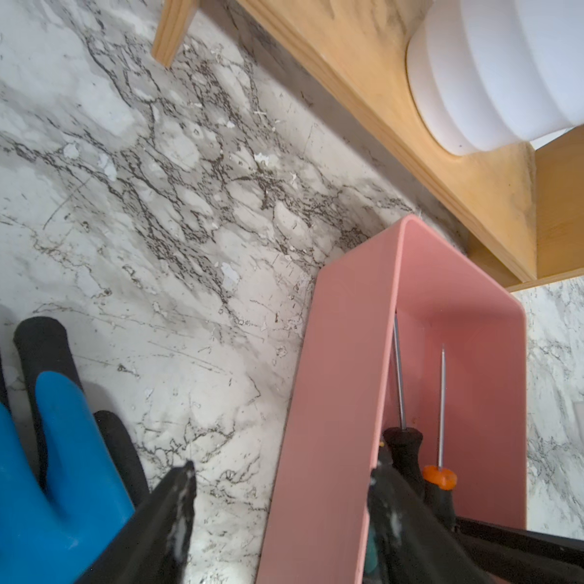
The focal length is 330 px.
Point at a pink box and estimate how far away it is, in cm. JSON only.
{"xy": [362, 278], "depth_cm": 19.6}
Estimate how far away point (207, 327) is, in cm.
20.3
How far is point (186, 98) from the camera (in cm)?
21.6
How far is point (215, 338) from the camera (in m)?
0.205
